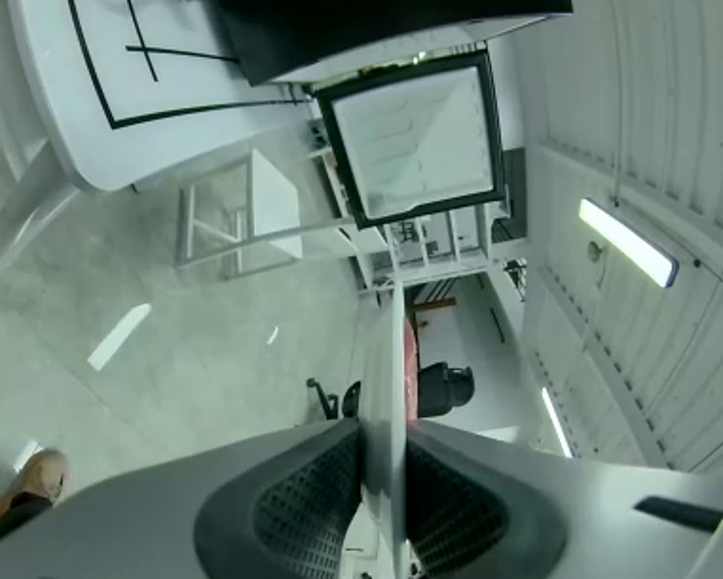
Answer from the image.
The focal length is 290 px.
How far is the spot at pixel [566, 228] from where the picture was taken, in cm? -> It's 315.8 cm away.
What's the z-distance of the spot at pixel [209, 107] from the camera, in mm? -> About 305 mm from the camera.
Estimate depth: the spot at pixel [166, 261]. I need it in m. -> Approximately 1.072 m.
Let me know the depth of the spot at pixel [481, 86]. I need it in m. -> The camera is 0.614 m from the spot at pixel [481, 86].
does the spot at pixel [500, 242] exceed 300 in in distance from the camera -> nope
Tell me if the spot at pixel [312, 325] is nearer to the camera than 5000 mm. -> yep
